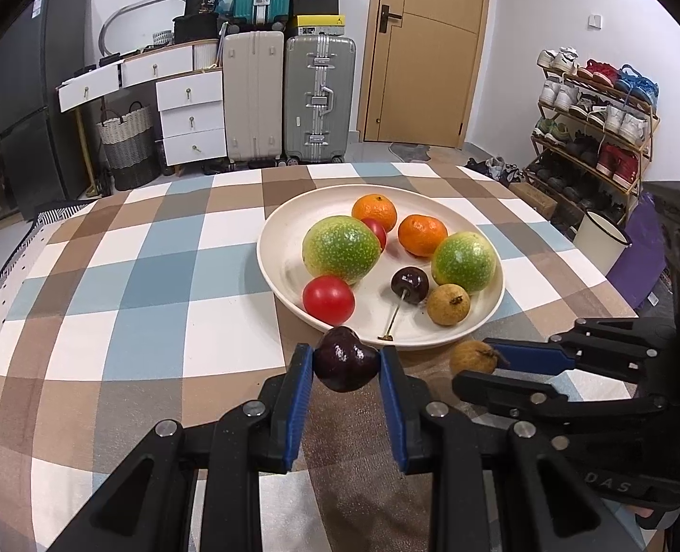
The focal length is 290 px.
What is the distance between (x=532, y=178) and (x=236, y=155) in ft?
5.36

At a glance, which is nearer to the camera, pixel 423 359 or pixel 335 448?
pixel 335 448

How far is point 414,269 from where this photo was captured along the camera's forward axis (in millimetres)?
203

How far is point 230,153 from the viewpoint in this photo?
53.76 inches

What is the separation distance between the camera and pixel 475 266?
18.5 centimetres

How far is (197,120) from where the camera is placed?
119.3 cm

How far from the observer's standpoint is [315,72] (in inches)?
45.76

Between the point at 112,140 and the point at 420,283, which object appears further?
the point at 112,140

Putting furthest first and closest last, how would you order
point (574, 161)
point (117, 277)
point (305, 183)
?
point (574, 161) > point (305, 183) > point (117, 277)

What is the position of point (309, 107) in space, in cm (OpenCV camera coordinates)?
(-15.6, -83.5, 128.0)

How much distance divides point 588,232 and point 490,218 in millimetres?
947

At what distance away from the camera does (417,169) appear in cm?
41.9

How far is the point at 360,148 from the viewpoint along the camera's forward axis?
187.5cm

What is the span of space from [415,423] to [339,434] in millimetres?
80

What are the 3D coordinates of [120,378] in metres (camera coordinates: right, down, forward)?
(-0.142, 0.066, 0.142)

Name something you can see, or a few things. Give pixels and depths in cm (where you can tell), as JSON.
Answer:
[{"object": "checked cloth", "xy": [153, 283], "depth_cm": 20.6}, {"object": "shoe rack", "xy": [597, 131]}, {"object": "dark cherry", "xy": [345, 365], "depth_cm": 11.1}, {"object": "cream plate", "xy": [277, 264], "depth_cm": 21.8}, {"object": "table stand suitcases", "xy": [320, 100], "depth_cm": 125.8}, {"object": "white enamel pot", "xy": [599, 238]}]

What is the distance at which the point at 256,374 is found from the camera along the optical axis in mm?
161

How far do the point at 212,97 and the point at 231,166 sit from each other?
395mm
